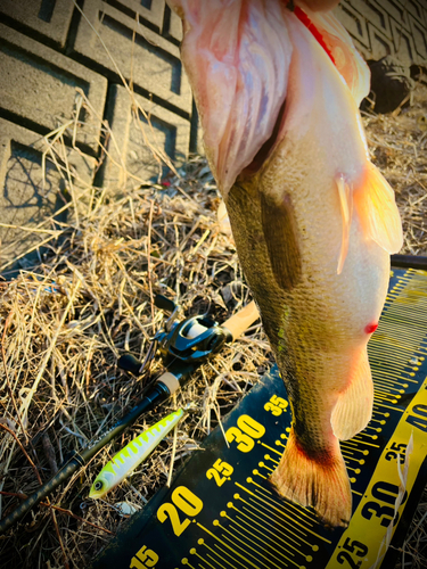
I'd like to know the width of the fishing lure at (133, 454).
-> 0.021 m
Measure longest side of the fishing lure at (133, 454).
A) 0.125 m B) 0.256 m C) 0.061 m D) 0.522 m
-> A
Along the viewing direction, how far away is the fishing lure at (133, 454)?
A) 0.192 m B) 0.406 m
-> B
